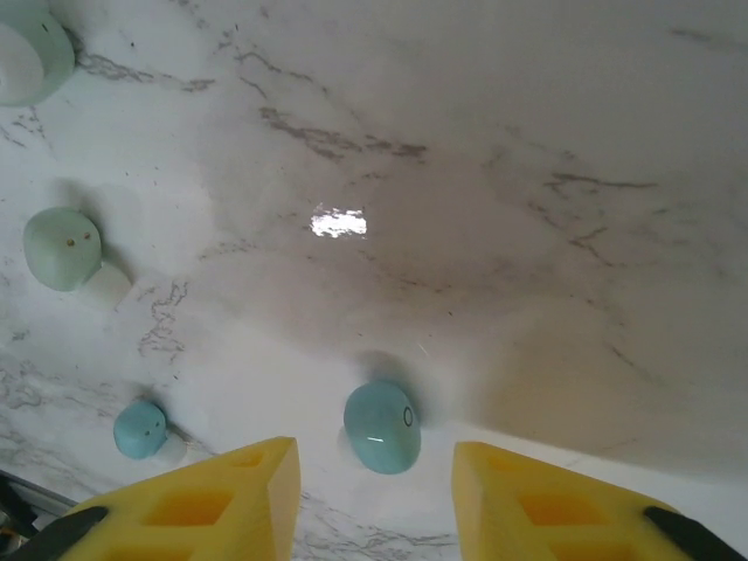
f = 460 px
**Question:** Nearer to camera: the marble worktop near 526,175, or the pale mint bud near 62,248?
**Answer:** the marble worktop

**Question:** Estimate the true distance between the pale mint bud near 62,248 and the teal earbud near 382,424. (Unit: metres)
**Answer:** roughly 0.083 m

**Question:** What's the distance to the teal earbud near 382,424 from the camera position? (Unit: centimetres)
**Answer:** roughly 9.6 cm

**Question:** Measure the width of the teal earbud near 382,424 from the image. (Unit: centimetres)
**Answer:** roughly 1.5 cm

